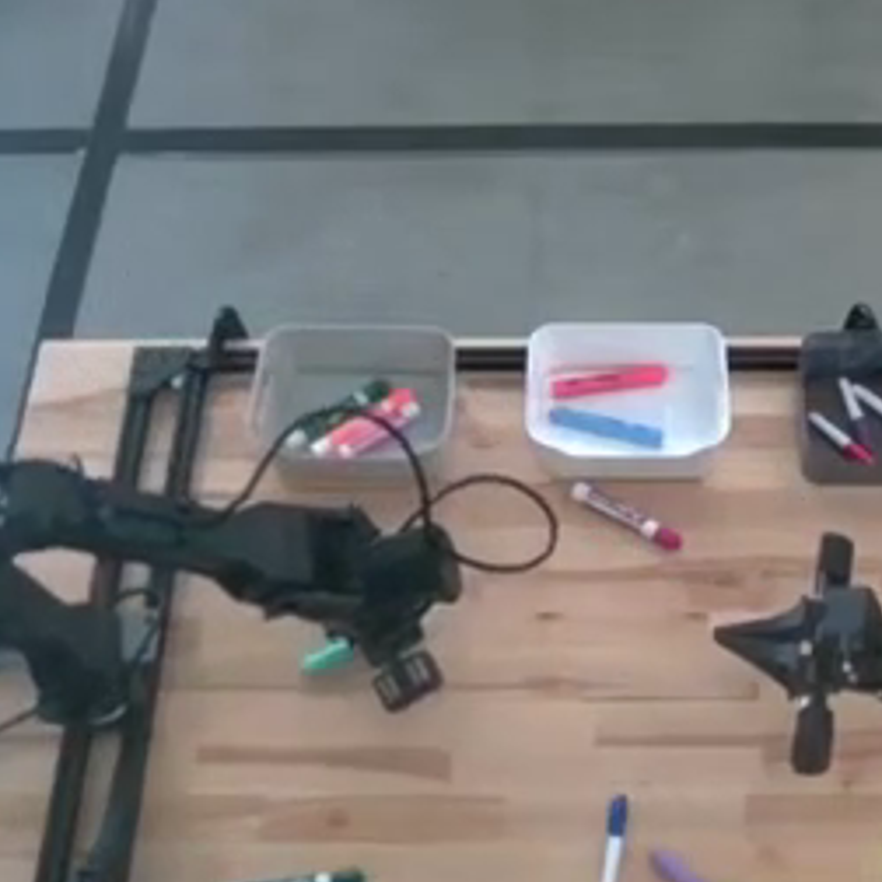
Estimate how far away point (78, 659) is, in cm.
88.6
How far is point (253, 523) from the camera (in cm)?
80.1
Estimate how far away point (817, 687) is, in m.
0.861
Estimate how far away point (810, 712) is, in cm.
83.8
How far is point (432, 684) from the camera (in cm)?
95.0
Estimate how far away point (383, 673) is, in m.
0.960
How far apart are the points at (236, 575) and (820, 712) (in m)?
0.441
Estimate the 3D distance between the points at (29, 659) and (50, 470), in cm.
24.4
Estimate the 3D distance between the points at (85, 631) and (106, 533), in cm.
22.4
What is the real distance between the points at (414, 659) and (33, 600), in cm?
30.1
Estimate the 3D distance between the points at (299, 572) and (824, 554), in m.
0.411
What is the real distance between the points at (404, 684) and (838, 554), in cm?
37.9
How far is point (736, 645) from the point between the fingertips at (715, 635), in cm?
2.2
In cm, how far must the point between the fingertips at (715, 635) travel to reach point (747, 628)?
2.7
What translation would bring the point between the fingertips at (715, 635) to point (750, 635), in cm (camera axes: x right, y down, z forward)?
2.8, -0.1, -0.6
